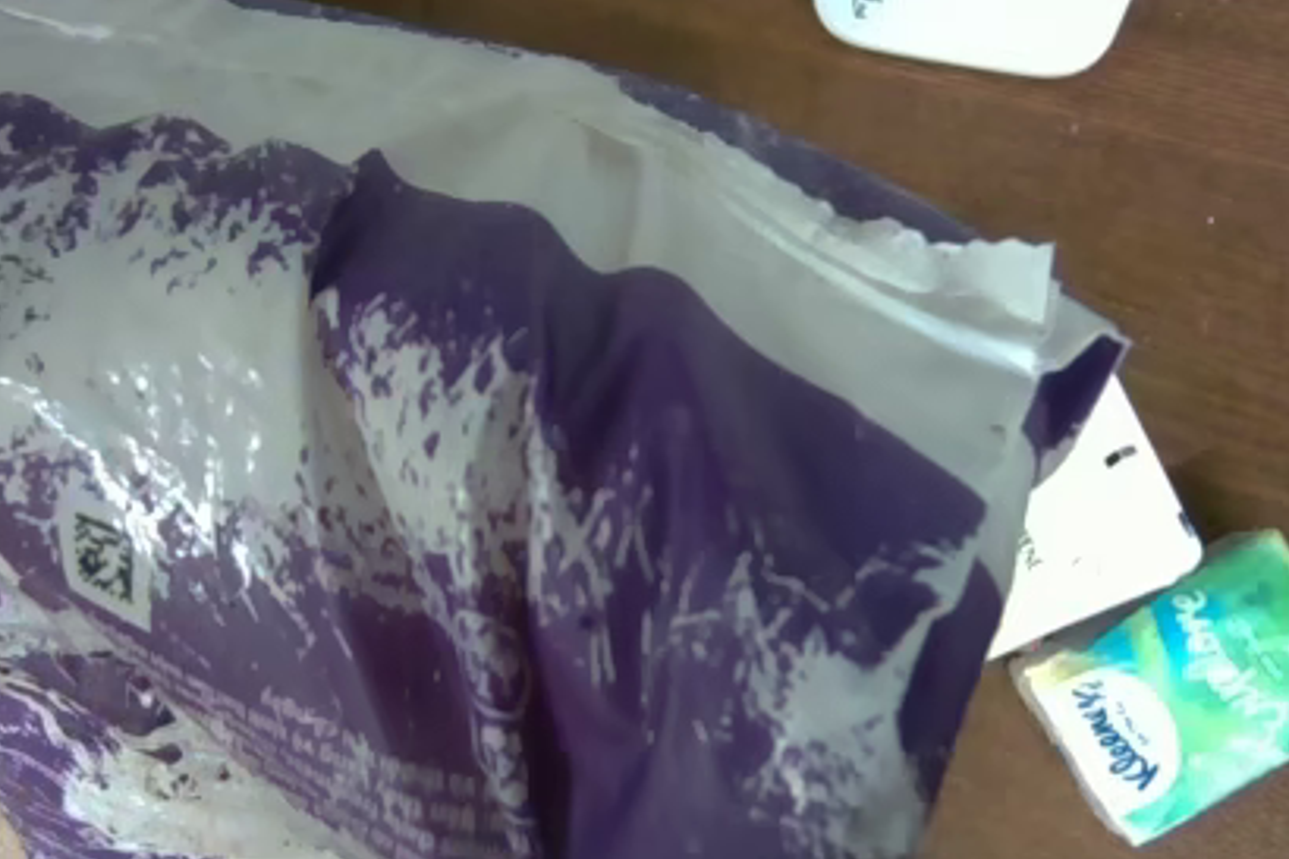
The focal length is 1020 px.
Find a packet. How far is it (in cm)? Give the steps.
Location: (1227, 674)
Edges: (1154, 598), (1257, 775)
Span in pixels = sqrt((1257 - 1154)**2 + (775 - 598)**2) = 205 px
Real span ~ 4.9 cm
Distance = focal length * real span / span in pixels = 1020 * 4.9 / 205 = 24.4 cm
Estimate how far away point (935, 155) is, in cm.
32.4
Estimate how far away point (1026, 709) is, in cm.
29.0
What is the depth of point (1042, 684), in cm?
26.3
